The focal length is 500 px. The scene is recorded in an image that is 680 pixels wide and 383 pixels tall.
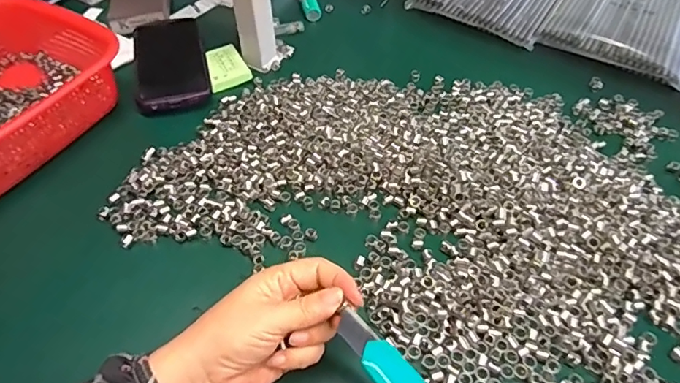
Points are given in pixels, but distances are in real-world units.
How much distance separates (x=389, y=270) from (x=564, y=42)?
43.2cm

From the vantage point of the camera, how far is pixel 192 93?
55.5 centimetres

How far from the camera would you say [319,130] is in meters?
0.509

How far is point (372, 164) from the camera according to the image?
48.4cm

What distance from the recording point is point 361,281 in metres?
0.417

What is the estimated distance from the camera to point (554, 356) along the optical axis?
373mm

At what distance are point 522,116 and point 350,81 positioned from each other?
0.651 ft

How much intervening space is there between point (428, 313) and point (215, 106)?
33.2cm

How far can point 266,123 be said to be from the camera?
1.721 ft

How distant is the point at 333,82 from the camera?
577 millimetres

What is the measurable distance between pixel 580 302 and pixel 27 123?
496mm

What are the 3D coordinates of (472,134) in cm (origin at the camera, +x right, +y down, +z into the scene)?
(14.3, -6.2, 53.2)

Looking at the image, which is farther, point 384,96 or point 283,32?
point 283,32

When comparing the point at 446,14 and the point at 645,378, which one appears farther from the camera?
the point at 446,14

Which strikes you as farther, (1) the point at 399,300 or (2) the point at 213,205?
(2) the point at 213,205

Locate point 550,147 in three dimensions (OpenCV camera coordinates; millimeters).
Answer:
(215, -45, 504)

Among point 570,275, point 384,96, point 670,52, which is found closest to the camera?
point 570,275

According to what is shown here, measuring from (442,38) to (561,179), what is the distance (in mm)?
296

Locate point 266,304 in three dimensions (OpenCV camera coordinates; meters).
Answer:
(-0.045, 0.070, 0.320)

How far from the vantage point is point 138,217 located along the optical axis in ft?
1.503

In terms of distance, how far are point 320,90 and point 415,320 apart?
11.18 inches

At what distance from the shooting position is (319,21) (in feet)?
2.262

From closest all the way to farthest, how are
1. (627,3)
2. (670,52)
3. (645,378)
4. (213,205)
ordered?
(645,378), (213,205), (670,52), (627,3)
